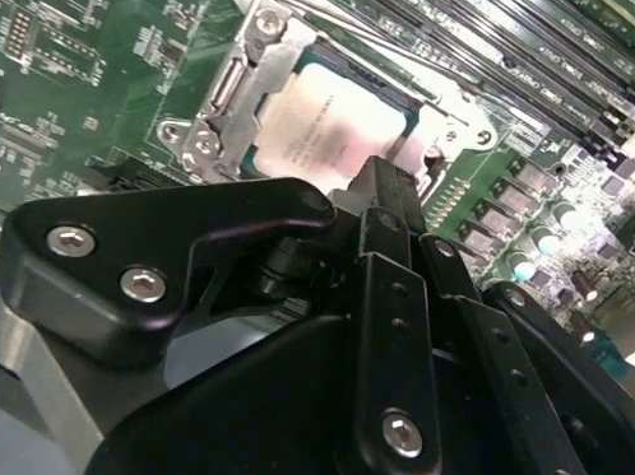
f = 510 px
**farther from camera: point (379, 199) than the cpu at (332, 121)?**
Nope.

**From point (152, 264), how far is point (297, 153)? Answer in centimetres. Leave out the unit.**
10.5

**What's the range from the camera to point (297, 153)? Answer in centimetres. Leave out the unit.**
17.3

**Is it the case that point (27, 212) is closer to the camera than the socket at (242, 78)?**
Yep.

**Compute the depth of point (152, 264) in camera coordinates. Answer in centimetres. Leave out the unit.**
7.5

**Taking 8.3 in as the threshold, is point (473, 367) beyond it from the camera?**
Nope.

